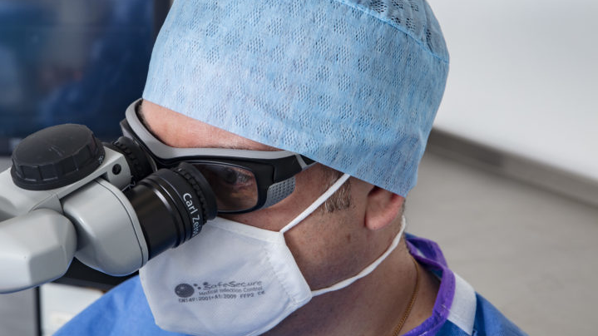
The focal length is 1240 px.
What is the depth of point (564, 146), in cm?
130.1
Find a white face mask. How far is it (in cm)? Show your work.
Location: (234, 279)
Endpoints: (150, 302), (400, 238)
Span in pixels = √((400 − 150)² + (302 − 238)²) = 258 px
Actual span ≈ 21.4 cm
Depth = focal length × actual span / span in pixels = 1240 × 21.4 / 258 = 102.9 cm
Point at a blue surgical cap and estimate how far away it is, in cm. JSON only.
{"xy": [304, 53], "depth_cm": 97.0}
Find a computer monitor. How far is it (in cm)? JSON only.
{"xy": [12, 20], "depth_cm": 158.1}
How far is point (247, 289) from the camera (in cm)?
102.3
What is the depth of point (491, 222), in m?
1.37
